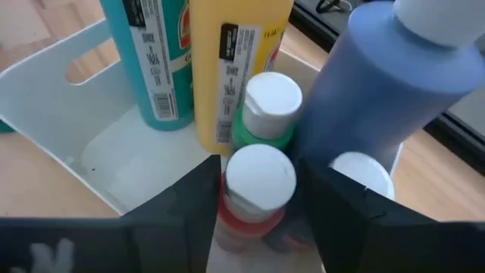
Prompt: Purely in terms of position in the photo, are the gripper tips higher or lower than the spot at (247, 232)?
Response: In the photo, the gripper tips appear higher than the spot at (247, 232).

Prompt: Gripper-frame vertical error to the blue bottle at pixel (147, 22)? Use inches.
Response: For the arm to point straight at the blue bottle at pixel (147, 22), its up/down shift in the tool frame is 2.6 in up.

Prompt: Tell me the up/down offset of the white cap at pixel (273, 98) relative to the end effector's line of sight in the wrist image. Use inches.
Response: Approximately 1.3 in up.

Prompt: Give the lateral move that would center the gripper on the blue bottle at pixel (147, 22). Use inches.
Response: Roughly 2.3 in to the left for the blue bottle at pixel (147, 22).

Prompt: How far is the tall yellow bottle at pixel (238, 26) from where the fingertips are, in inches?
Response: Estimated at 2.7 in.

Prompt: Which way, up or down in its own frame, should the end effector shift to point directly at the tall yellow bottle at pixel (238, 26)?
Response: To aim directly at the tall yellow bottle at pixel (238, 26), the end effector must shift, in its own frame, up.

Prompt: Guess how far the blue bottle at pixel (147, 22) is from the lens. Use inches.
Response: It's about 4.9 in away.

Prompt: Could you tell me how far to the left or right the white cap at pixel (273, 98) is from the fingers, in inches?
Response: 0.2 in to the right or so.

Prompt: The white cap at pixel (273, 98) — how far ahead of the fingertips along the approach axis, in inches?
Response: Roughly 0.7 in.

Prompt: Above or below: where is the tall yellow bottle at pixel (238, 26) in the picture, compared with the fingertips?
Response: The tall yellow bottle at pixel (238, 26) appears above the fingertips in the picture.

